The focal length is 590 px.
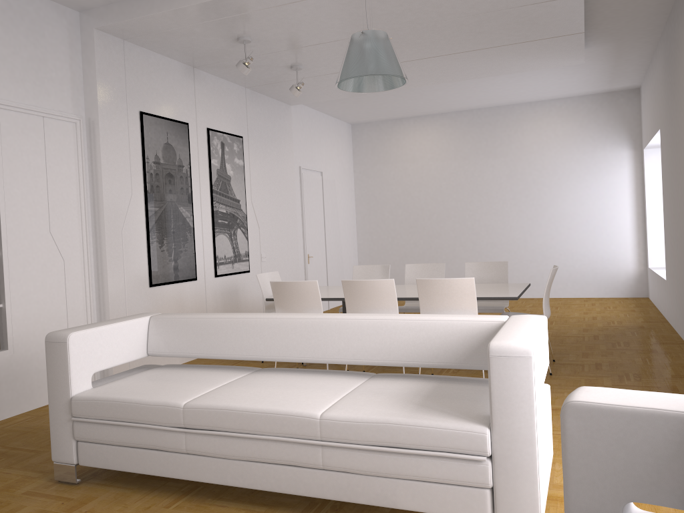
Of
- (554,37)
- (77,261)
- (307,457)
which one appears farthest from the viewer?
(554,37)

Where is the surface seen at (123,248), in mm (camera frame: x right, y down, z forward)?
(-2099, 45, 5683)

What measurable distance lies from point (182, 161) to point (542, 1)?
3.98 m

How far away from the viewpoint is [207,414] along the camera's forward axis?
2884 millimetres

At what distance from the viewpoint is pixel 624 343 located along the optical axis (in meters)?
6.35

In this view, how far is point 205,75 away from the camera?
7.03 meters

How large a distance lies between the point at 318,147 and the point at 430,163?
230 cm

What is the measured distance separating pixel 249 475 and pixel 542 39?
557 centimetres

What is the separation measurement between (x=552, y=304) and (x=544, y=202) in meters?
1.95

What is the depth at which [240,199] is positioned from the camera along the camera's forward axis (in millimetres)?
7614

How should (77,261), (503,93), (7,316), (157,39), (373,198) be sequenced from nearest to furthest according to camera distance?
(7,316) → (77,261) → (157,39) → (503,93) → (373,198)

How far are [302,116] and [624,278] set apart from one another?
609 centimetres

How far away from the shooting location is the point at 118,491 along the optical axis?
125 inches

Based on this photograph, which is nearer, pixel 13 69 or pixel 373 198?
pixel 13 69

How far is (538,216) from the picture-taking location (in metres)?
10.6

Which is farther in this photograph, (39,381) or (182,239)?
(182,239)

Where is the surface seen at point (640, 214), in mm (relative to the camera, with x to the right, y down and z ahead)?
(5006, -493, 9941)

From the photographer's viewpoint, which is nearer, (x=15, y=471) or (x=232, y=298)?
(x=15, y=471)

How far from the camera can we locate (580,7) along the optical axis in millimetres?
5541

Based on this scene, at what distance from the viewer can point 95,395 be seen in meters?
3.18

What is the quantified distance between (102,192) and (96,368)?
251cm

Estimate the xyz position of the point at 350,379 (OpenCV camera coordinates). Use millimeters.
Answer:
(45, 738, 3223)

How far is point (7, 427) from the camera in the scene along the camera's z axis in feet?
14.5
